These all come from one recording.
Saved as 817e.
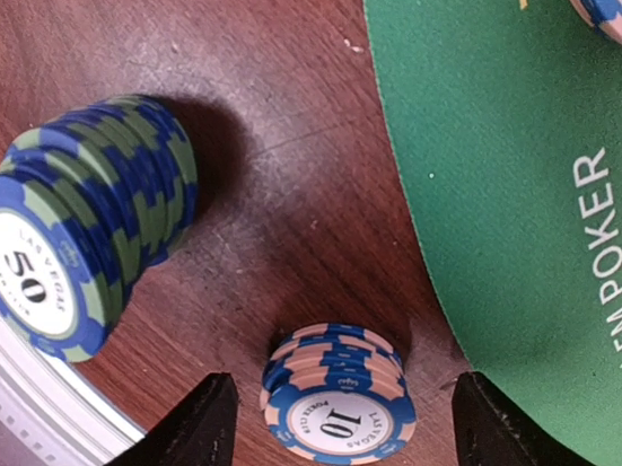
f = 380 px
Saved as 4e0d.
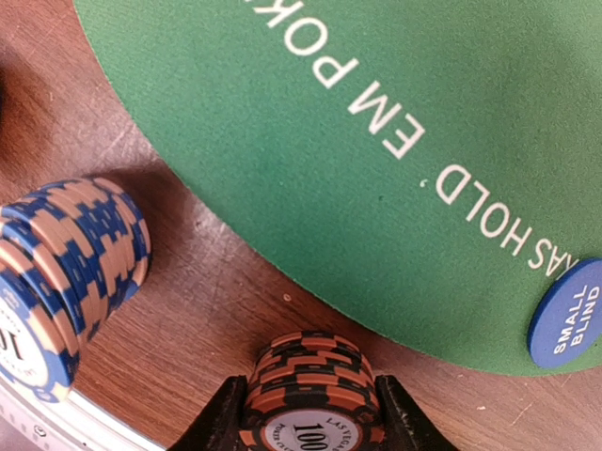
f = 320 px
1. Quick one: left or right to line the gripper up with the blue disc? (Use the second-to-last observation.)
left
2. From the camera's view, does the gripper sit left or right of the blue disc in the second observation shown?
left
